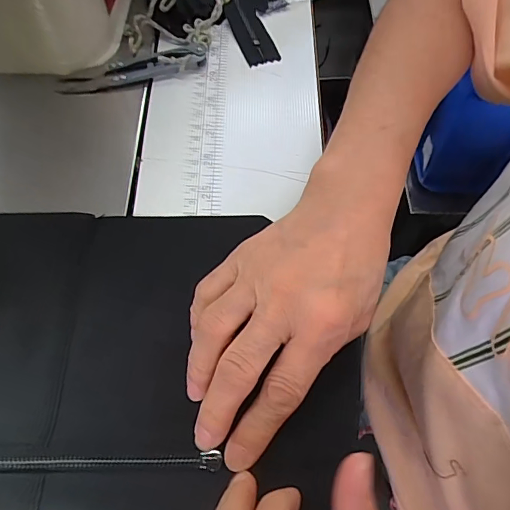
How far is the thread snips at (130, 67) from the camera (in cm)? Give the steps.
Edge pixels: (57, 89), (206, 55)
Actual size ≈ 11.0 cm
Size in the image = √((206 - 57)² + (89 - 55)²) = 153 px
Focal length ≈ 440 px
Depth = focal length · actual size / size in the image = 440 · 11.0 / 153 = 31.6 cm
